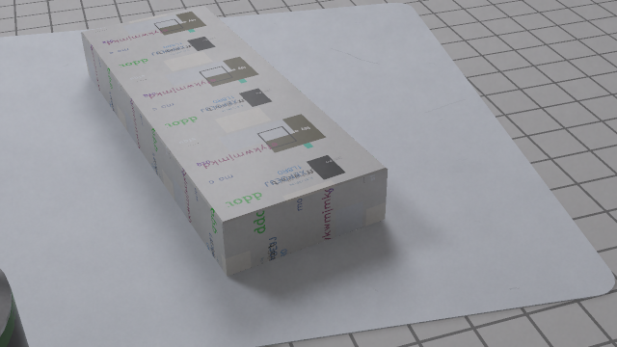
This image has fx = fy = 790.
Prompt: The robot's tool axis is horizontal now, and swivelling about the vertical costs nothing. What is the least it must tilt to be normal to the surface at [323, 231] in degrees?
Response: About 0°

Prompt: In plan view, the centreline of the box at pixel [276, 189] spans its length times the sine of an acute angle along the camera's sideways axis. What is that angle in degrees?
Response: About 28°

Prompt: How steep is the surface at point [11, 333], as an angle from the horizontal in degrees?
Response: About 90°

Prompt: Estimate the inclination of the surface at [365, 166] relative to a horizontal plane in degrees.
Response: About 0°

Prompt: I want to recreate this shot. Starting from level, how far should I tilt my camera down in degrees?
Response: About 35°

